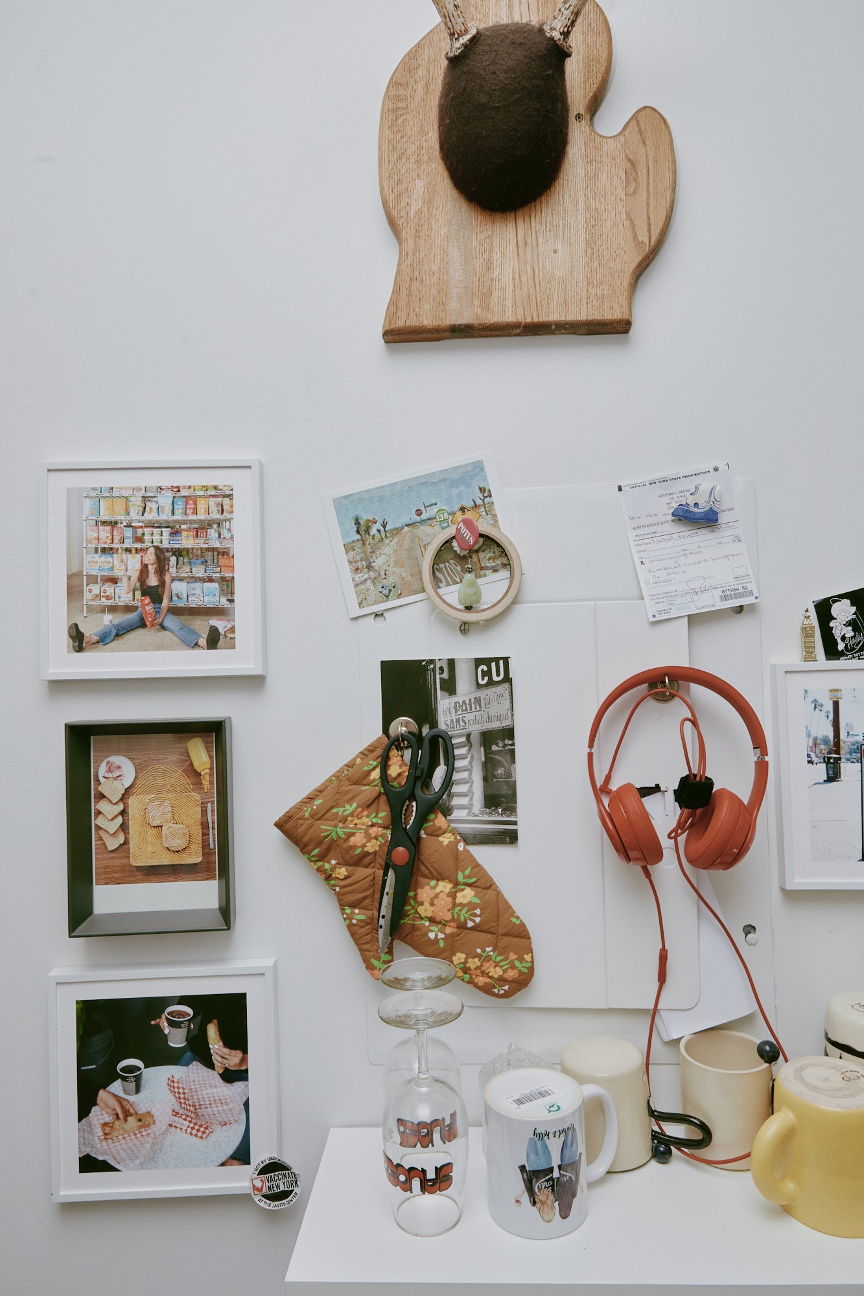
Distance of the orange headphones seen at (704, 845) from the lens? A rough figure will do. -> About 87cm.
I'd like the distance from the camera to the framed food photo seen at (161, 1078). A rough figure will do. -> About 94cm.
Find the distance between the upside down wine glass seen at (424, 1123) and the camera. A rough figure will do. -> About 82cm.
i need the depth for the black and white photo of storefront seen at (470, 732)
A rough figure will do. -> About 94cm.
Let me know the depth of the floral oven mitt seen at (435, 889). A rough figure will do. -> About 92cm.
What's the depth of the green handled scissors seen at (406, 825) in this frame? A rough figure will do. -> About 92cm.
